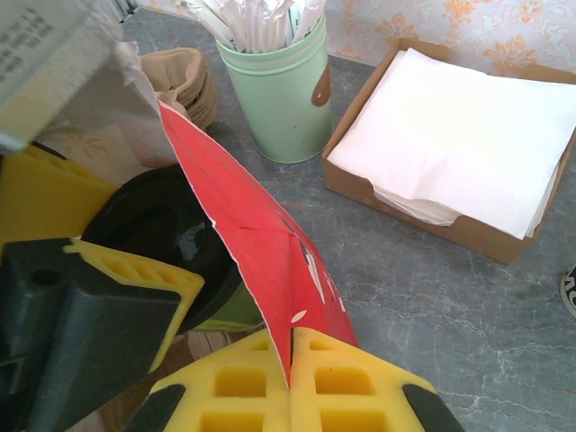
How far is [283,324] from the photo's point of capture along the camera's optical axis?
7.7cm

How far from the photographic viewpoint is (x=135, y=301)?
102mm

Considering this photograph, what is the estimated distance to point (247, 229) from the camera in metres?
0.087

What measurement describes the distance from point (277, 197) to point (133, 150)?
0.248m

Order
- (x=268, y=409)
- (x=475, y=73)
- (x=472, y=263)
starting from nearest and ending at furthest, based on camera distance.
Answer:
(x=268, y=409)
(x=472, y=263)
(x=475, y=73)

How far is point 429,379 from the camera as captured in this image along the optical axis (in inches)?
11.86

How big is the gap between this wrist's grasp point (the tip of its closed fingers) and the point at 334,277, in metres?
0.270

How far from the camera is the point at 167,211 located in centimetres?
16.6

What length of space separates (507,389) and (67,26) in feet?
1.192

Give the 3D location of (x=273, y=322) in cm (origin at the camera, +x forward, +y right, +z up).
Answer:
(7.3, -0.4, -2.3)

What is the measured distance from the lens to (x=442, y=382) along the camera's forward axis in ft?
0.978

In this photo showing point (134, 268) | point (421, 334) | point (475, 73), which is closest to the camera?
point (134, 268)

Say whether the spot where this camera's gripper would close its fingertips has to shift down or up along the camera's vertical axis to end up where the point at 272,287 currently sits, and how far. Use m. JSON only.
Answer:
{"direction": "up", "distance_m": 0.018}

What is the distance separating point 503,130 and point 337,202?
18.5 cm

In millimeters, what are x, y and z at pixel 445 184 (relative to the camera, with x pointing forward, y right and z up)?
(332, 145, 27)

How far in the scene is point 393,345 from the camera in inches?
12.55

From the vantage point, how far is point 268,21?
0.866ft

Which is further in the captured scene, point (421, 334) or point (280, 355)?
point (421, 334)

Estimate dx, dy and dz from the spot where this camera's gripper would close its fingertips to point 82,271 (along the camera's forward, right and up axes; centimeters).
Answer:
(0.2, -5.7, 1.9)

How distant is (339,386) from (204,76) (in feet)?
1.331

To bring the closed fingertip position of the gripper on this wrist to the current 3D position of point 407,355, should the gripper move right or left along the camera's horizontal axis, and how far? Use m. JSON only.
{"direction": "right", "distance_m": 0.103}

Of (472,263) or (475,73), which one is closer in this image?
(472,263)

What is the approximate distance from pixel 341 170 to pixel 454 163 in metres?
0.111

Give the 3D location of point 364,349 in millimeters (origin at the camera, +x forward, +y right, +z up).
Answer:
(321, 66, -125)

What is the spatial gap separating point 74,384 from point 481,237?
0.324 m

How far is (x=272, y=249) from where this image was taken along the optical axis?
0.093 metres
